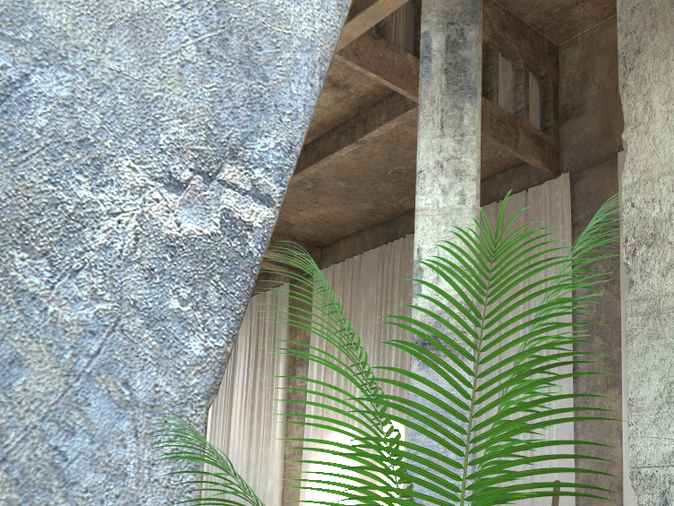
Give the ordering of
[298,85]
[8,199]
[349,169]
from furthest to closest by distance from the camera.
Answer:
1. [349,169]
2. [298,85]
3. [8,199]

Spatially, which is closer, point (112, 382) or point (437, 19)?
point (112, 382)

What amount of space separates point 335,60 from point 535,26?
4.75 metres

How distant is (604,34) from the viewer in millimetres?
15788

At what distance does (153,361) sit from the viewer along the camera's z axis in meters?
1.29

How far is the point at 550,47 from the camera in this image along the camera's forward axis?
16409 mm

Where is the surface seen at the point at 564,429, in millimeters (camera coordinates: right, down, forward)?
(3980, 3063, 13585)

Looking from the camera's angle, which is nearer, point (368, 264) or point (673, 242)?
point (673, 242)

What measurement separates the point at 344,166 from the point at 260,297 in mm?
6790

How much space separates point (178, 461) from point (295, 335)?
19.8 m

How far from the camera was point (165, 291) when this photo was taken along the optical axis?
4.40 feet

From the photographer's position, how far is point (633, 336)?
385 cm

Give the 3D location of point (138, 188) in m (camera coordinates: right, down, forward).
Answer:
(-0.34, -0.11, 1.36)

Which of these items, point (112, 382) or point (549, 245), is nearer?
point (112, 382)

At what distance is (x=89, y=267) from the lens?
126 centimetres

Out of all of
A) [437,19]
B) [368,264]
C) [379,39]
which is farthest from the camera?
[368,264]

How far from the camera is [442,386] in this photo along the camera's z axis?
3.80 m

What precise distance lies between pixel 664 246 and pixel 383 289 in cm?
1455

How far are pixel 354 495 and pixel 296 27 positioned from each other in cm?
120

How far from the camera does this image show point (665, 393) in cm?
363

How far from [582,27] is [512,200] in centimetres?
341

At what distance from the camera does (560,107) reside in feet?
52.8

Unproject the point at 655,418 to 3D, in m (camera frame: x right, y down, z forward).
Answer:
(1.48, 0.76, 3.62)
